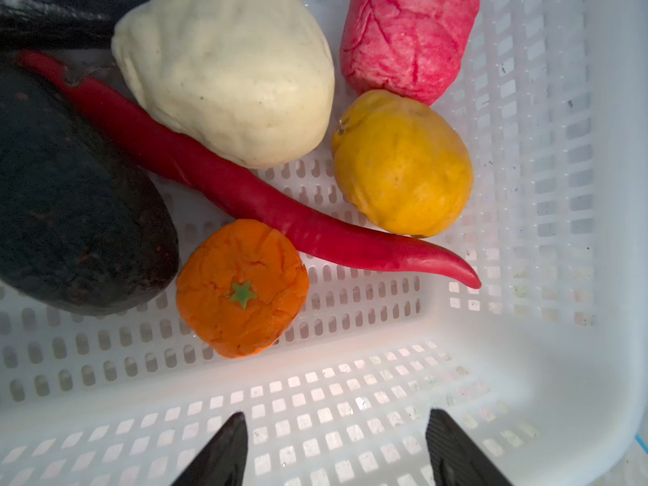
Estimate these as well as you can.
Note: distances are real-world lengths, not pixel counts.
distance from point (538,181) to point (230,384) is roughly 201 millimetres
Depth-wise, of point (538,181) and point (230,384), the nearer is point (538,181).
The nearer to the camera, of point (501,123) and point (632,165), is point (632,165).
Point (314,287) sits 178 millimetres from the camera.
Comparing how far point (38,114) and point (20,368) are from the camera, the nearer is point (38,114).
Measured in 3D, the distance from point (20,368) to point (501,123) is 275 millimetres.
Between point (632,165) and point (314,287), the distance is 159 millimetres.
